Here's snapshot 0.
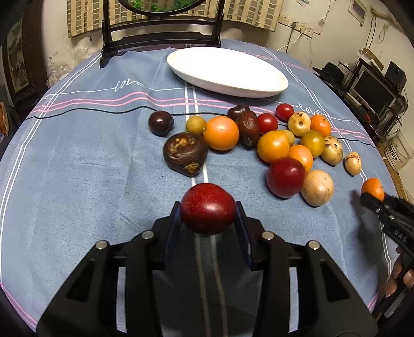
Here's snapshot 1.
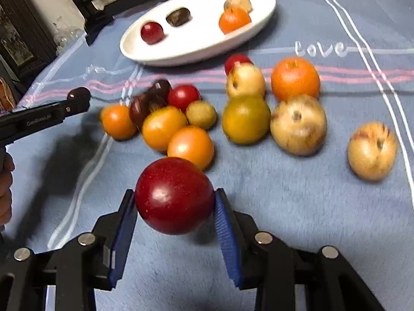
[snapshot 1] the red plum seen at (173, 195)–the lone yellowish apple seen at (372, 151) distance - 129 mm
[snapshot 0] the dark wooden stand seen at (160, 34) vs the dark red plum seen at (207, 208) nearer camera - the dark red plum
